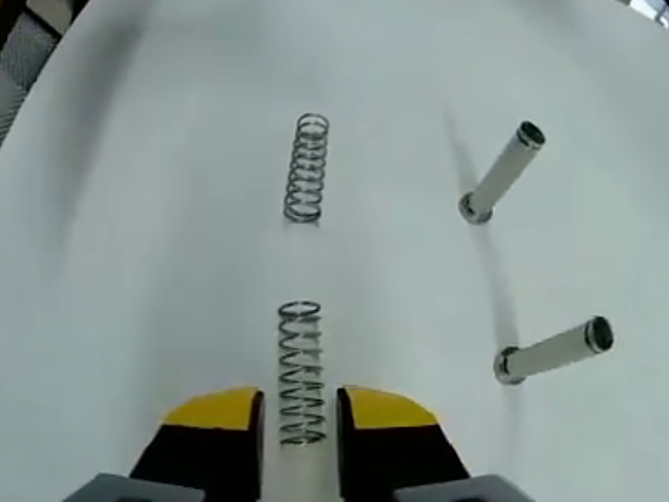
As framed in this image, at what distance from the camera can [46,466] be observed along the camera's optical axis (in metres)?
0.101

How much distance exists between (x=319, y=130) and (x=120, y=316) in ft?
0.410

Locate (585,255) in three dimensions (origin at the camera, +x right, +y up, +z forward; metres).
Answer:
(0.134, -0.005, 0.176)

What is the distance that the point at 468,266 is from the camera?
6.43 inches

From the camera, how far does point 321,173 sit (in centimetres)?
17.1

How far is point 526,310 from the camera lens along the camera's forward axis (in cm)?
15.8

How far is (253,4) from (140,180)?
164 millimetres

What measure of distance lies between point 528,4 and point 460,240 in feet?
1.030

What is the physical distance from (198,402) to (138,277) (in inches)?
2.68

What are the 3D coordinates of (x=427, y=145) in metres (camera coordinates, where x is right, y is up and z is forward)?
(0.049, 0.053, 0.190)

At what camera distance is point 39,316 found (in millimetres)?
126

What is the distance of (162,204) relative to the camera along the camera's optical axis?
0.512ft

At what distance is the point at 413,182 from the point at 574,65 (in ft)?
0.755

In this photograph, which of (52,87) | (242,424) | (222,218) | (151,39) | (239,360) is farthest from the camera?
(151,39)

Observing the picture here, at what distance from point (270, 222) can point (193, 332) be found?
0.181 feet

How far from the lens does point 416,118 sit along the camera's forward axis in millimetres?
198

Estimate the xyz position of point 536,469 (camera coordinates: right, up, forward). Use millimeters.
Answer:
(87, -92, 128)

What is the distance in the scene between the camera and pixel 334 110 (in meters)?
0.192

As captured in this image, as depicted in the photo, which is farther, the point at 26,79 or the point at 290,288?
the point at 26,79

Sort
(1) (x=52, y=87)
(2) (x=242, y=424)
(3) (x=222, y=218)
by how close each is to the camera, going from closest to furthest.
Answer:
(2) (x=242, y=424), (3) (x=222, y=218), (1) (x=52, y=87)

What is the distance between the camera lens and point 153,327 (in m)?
0.134

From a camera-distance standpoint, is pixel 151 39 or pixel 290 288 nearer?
pixel 290 288

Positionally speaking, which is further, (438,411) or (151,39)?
(151,39)
